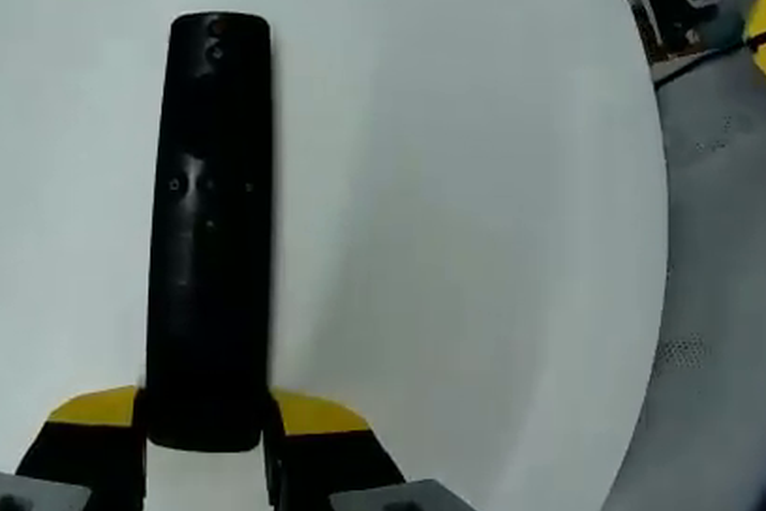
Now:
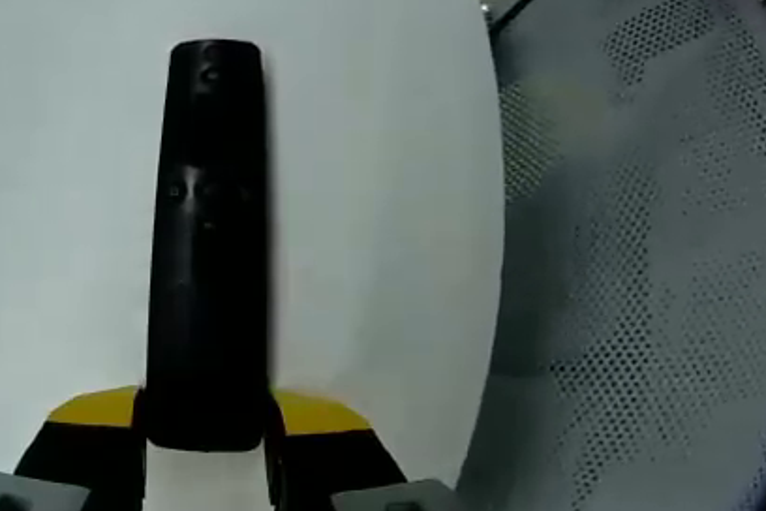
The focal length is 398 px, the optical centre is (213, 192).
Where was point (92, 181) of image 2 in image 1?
[477, 214]
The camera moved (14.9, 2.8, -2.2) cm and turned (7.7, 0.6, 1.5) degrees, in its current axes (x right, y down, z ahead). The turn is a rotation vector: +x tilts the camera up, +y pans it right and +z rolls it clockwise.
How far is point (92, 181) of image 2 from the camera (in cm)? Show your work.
Match in image 1: (477, 214)
Lens distortion: too large to triangulate
Estimated depth ~ 15.1 cm
